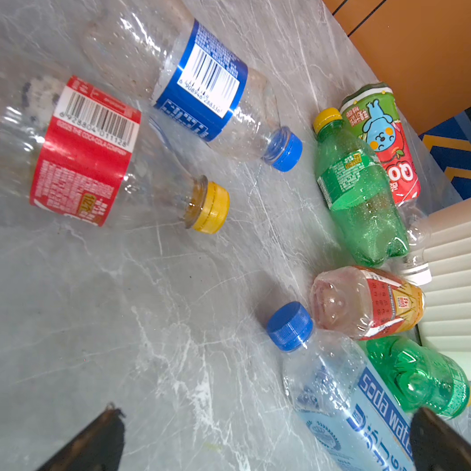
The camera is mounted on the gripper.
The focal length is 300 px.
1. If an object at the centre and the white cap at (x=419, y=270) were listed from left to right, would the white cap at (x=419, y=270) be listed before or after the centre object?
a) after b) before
a
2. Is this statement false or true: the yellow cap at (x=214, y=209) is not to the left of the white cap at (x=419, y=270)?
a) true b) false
b
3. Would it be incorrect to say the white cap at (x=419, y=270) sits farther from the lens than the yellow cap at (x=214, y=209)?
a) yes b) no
b
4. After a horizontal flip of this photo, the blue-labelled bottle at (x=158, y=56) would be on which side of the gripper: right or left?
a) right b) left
a
